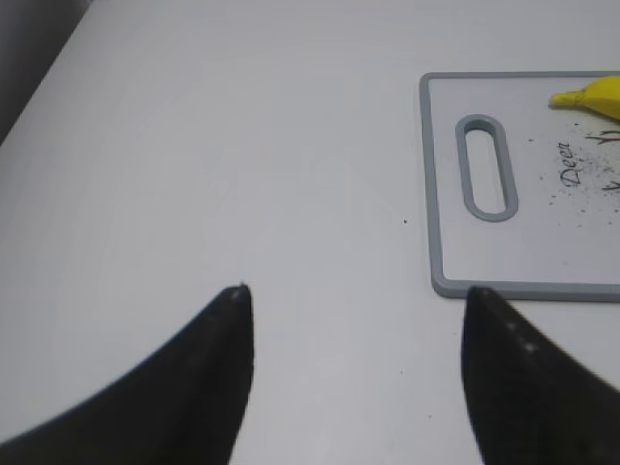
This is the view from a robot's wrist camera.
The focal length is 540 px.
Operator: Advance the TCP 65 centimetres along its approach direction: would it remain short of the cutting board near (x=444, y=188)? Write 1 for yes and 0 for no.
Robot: 0
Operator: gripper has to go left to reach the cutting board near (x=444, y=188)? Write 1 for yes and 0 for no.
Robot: 0
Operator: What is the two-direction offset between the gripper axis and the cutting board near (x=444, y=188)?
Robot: right: 7.1 centimetres, down: 8.0 centimetres
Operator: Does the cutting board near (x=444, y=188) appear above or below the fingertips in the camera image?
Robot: above
